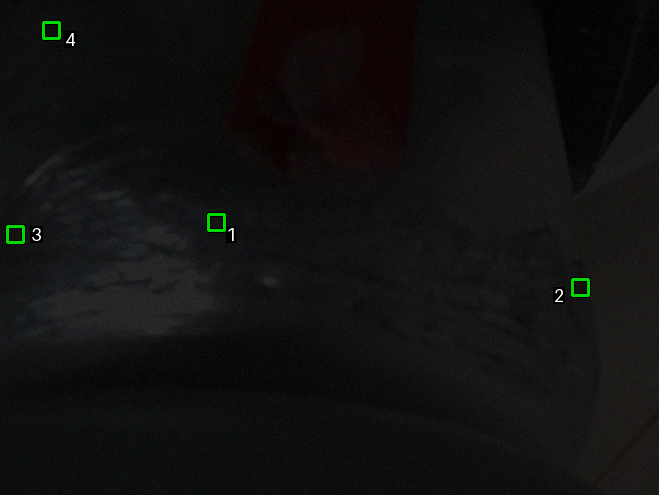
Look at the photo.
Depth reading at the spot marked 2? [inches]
Around 2.3 inches.
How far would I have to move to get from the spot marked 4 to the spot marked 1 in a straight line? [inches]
Around 0.7 inches.
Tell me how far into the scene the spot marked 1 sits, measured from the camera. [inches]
Around 2.1 inches.
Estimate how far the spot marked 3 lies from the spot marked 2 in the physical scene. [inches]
Around 1.5 inches.
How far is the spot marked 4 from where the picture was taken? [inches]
Around 2.3 inches.
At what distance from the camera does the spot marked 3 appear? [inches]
Around 2.3 inches.
